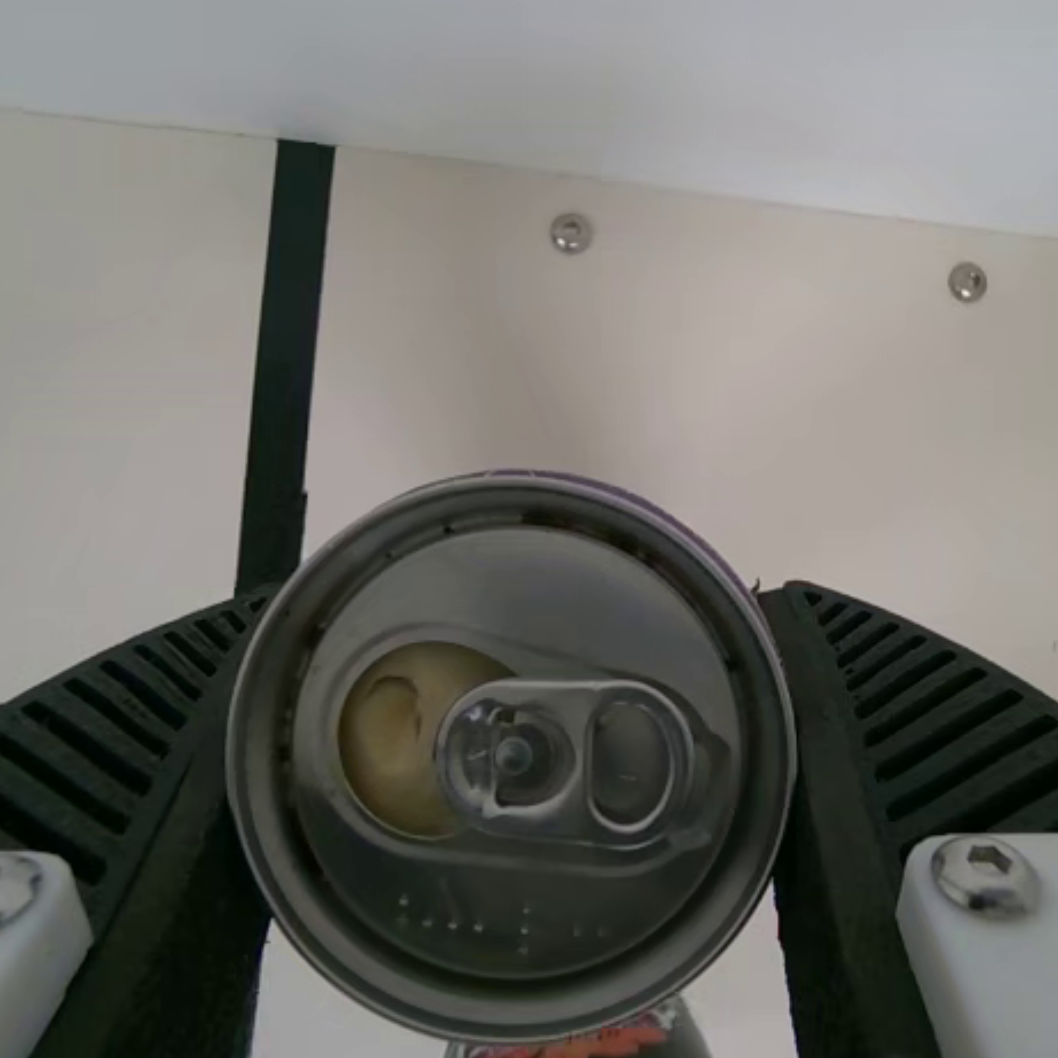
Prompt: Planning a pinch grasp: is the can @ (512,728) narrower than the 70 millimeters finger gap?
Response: Yes.

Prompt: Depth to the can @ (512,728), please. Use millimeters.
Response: 85

